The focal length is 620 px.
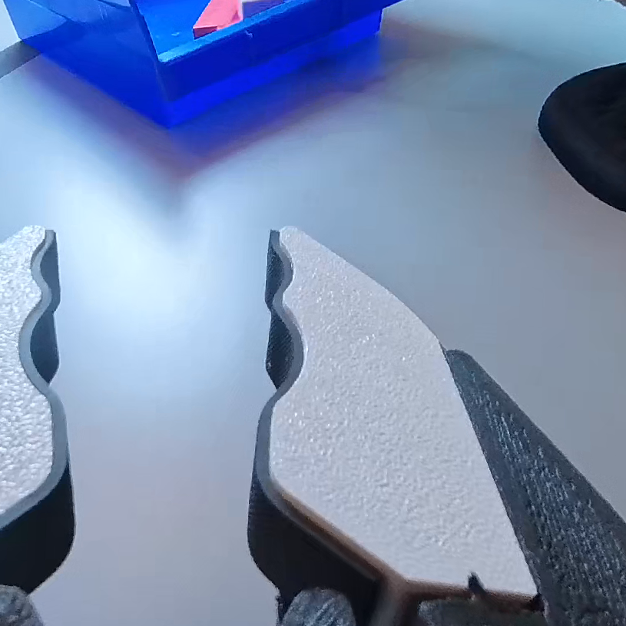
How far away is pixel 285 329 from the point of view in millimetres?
101

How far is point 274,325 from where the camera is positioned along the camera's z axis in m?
0.104

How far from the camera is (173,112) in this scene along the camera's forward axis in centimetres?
36.5

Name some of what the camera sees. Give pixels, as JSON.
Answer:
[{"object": "red block", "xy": [218, 13]}, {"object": "bare grey table", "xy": [425, 296]}]

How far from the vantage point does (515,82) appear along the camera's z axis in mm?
403

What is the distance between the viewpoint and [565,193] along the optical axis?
321 mm

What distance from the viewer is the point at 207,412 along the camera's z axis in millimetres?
228
